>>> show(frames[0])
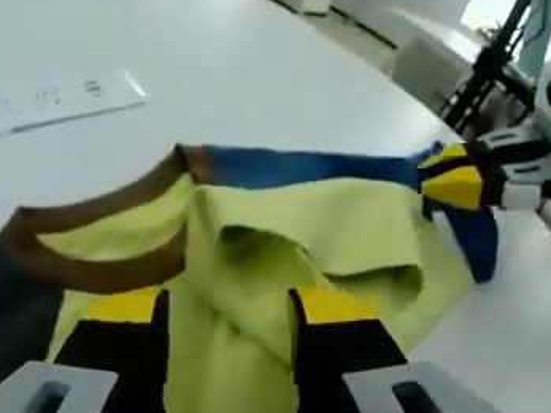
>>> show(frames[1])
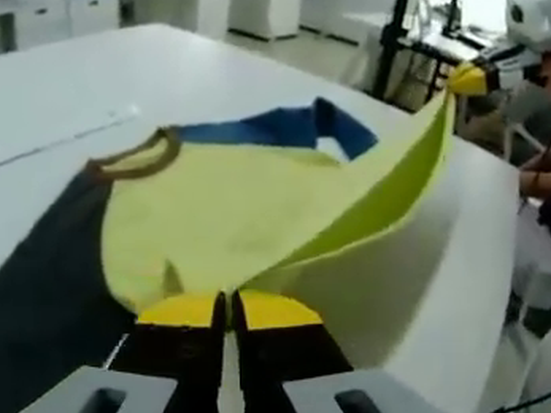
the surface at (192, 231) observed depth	33 centimetres
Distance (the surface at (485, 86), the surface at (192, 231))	36 centimetres
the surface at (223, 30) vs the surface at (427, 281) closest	the surface at (427, 281)
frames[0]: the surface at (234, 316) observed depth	14 centimetres
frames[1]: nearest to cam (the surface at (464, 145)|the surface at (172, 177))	the surface at (172, 177)
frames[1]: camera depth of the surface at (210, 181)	39 centimetres
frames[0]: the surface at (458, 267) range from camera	27 centimetres
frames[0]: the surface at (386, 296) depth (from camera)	21 centimetres
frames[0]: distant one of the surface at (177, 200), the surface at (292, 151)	the surface at (292, 151)
